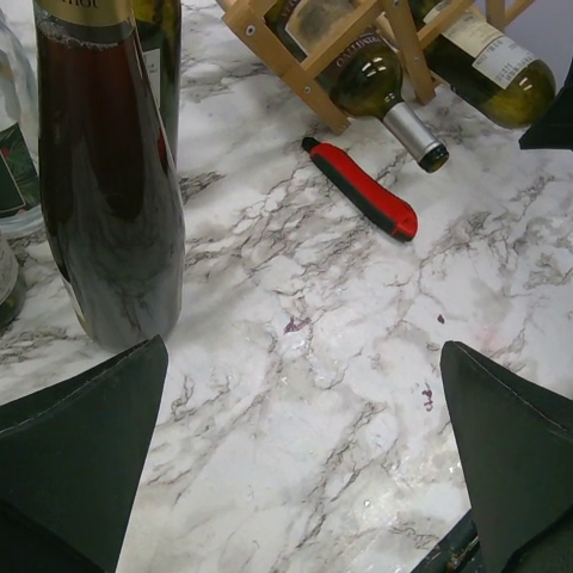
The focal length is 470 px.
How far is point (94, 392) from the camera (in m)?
0.102
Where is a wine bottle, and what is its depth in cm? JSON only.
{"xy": [111, 199], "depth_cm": 21.4}
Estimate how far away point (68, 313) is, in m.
0.362
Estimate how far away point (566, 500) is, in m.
0.074
